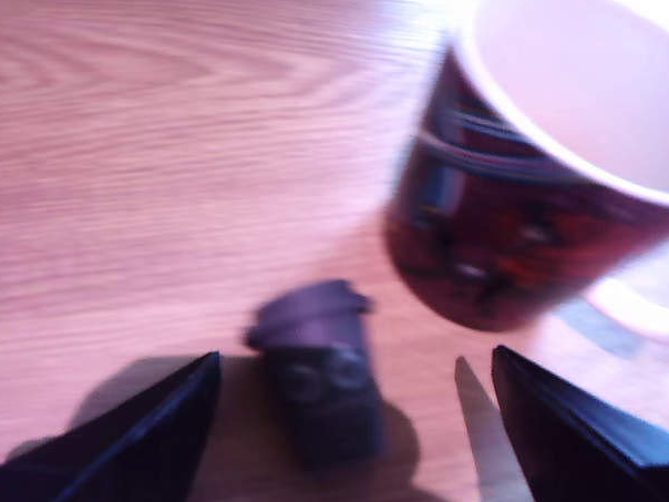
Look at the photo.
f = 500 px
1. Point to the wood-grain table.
(143, 149)
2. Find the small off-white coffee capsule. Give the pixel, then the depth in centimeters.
I'd need a view that shows the small off-white coffee capsule, and this one doesn't.
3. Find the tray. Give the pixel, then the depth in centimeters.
The camera can't see the tray from here.
